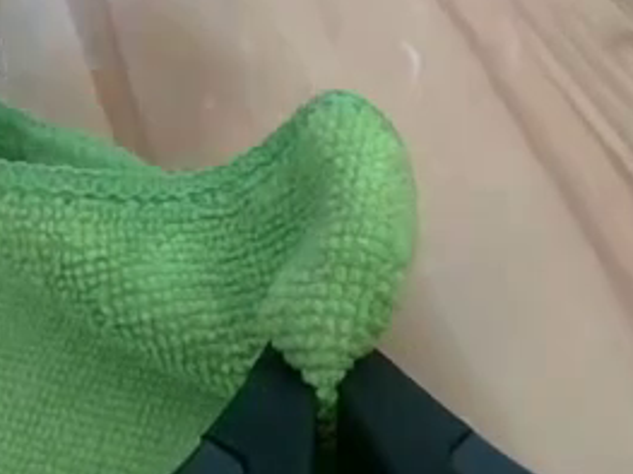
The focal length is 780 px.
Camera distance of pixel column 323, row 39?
17 cm
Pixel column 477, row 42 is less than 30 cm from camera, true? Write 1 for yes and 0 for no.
1
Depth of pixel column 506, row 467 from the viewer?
7 cm
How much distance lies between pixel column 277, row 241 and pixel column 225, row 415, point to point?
4 cm
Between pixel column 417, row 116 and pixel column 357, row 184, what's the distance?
6 cm
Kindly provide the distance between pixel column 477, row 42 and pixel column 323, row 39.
3 cm
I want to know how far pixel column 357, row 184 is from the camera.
11 cm
